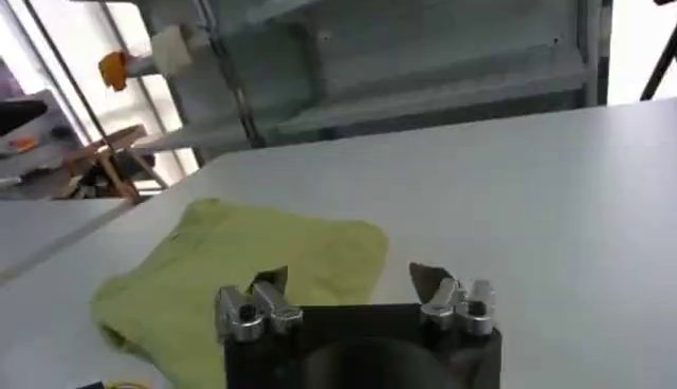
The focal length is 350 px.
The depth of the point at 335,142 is 62.4 cm.
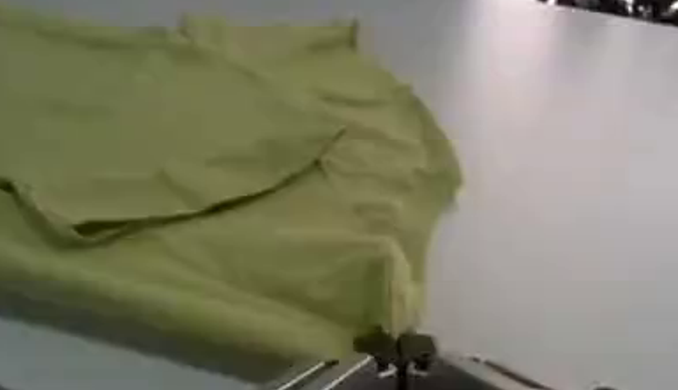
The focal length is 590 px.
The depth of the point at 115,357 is 23.5 cm.
